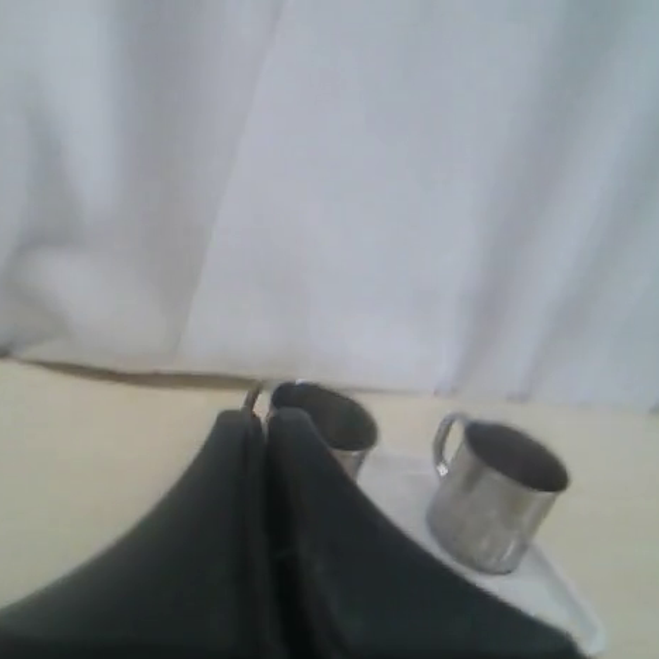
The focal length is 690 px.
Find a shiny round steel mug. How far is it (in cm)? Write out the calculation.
Location: (503, 479)
Opposite edges: (444, 548), (519, 430)
Apparent size = √((519 − 444)² + (548 − 430)²) = 140 px
Actual size ≈ 10.9 cm
Depth = focal length × actual size ÷ apparent size = 690 × 10.9 ÷ 140 = 53.7 cm
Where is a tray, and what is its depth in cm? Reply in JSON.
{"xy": [400, 482], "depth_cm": 63.2}
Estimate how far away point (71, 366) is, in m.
0.641
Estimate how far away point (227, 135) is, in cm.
54.3
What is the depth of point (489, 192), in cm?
64.0
